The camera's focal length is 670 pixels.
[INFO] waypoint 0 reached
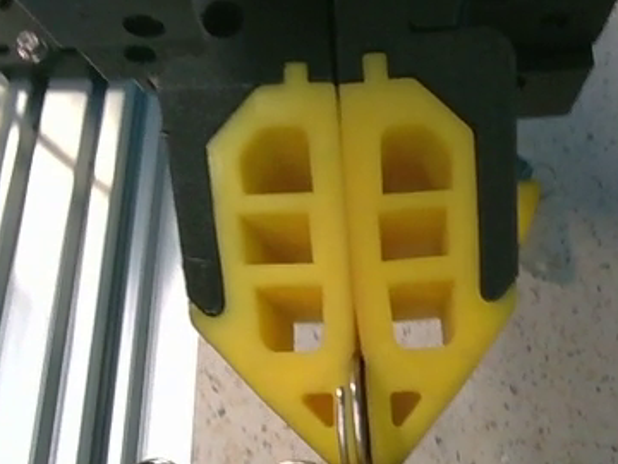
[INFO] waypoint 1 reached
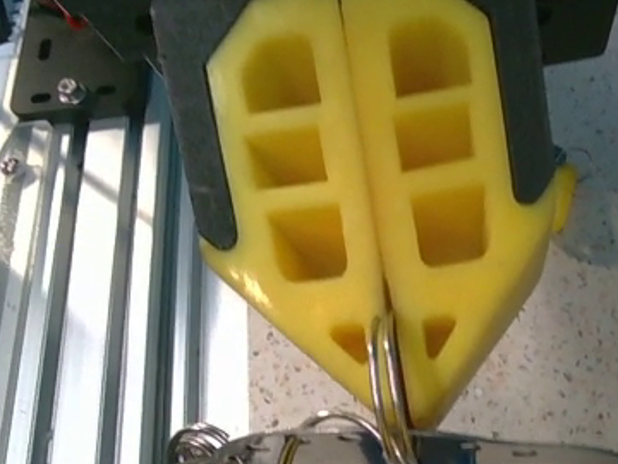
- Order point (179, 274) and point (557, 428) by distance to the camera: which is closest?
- Point (557, 428)
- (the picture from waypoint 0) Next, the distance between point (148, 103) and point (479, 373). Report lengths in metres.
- 0.217 m
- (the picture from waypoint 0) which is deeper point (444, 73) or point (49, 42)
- Point (49, 42)
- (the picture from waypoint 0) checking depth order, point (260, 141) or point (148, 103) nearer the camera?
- Point (260, 141)
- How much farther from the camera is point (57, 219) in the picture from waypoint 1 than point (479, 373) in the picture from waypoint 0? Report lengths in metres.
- 0.070 m
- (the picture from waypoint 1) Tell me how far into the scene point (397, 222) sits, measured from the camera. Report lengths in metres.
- 0.094 m
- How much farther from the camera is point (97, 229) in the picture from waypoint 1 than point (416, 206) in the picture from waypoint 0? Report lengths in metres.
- 0.245 m
